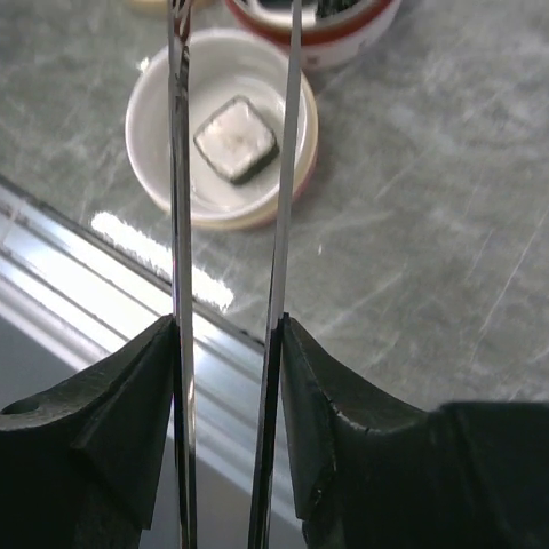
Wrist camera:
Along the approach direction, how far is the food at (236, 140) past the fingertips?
15.4 centimeters

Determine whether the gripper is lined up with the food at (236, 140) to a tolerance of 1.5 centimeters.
no

